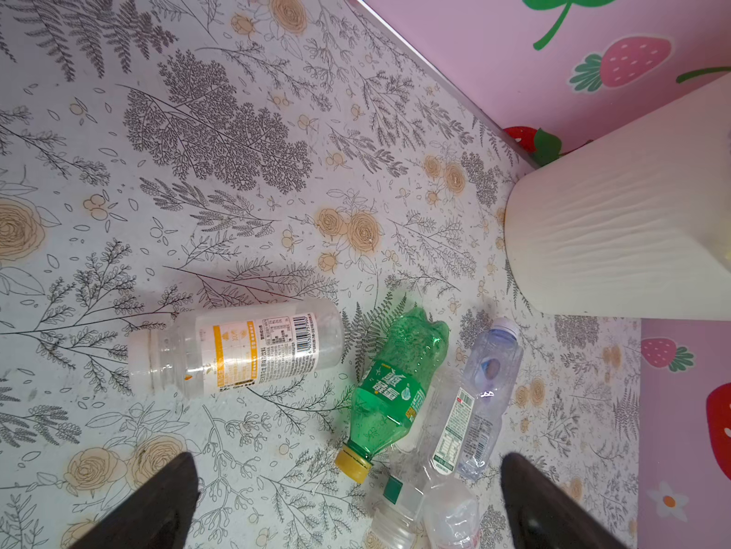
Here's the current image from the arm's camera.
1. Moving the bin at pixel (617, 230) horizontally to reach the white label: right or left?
left
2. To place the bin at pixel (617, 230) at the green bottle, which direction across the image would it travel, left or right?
left
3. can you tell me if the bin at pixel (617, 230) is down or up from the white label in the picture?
up
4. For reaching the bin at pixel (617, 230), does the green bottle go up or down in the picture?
up
